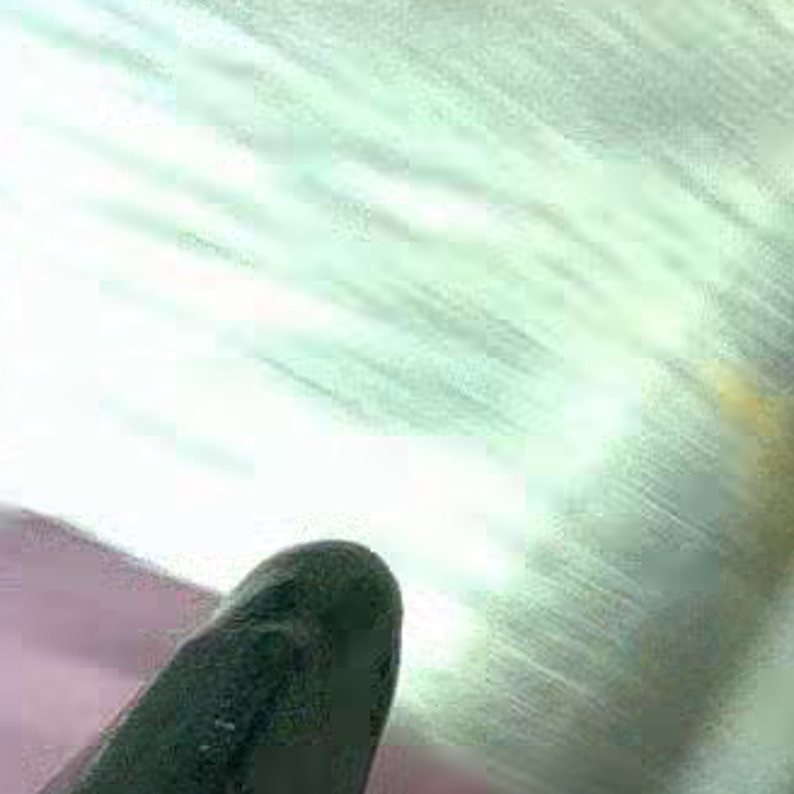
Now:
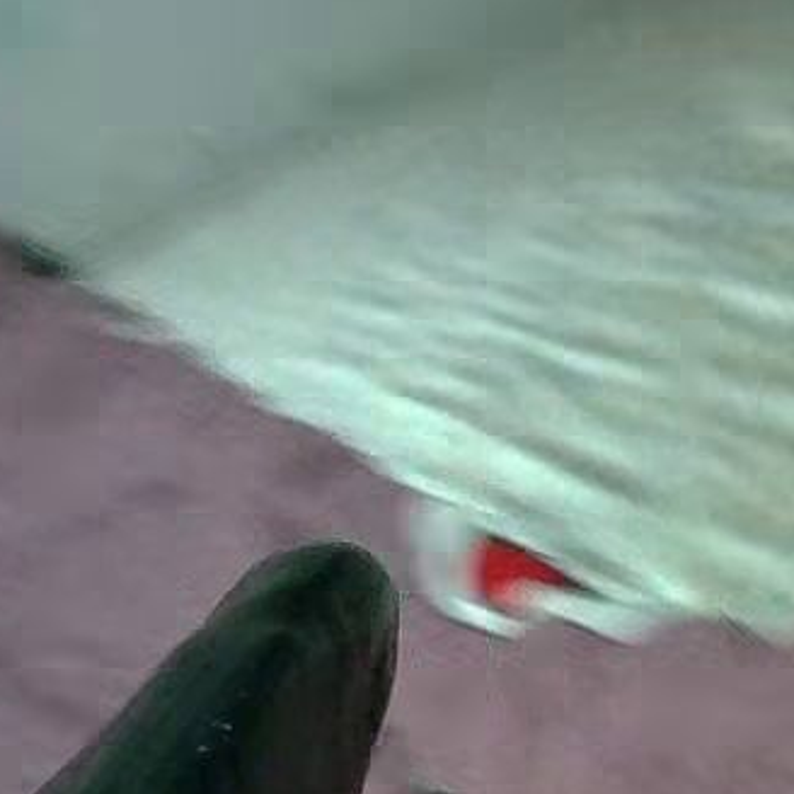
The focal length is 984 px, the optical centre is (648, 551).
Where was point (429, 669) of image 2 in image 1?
out of view
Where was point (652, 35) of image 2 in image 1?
out of view
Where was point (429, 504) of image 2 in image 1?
out of view
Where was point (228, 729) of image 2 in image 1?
on the gripper
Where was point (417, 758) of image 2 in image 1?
out of view
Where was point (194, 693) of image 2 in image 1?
on the gripper
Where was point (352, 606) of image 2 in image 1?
on the gripper
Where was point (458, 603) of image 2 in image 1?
out of view
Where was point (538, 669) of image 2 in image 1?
out of view
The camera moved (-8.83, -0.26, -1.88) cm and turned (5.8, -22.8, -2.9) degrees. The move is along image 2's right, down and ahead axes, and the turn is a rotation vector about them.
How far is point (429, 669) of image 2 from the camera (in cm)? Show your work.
Same point in image 1: out of view, so can't triangulate
Depth ≈ 27.0 cm
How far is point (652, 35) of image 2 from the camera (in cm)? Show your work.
Same point in image 1: out of view, so can't triangulate
Depth ≈ 88.1 cm
